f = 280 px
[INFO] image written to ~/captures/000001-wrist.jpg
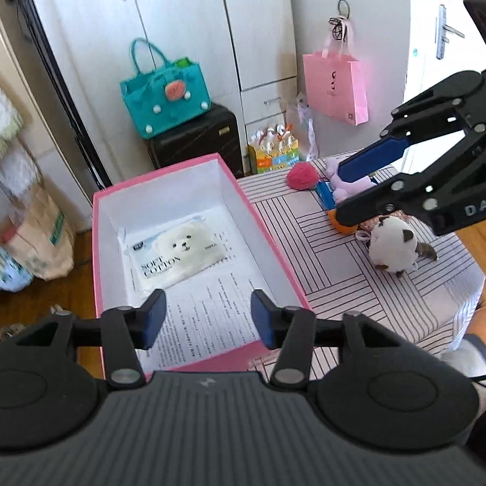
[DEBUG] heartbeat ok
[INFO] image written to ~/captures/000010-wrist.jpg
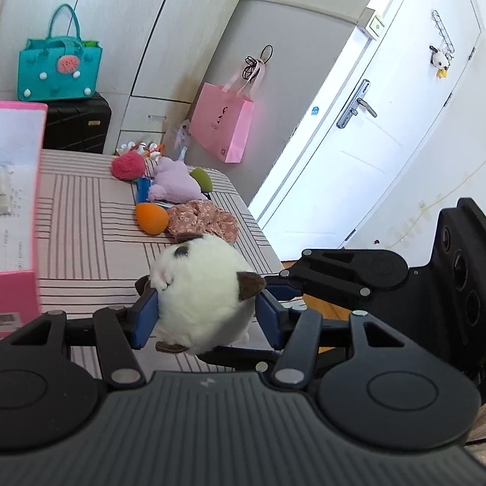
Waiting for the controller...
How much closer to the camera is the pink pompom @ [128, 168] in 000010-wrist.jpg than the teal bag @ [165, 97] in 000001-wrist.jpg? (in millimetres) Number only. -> 459
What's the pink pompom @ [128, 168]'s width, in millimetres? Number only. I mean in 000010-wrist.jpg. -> 61
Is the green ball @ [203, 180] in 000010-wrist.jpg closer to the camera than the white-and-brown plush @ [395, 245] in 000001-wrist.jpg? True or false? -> false
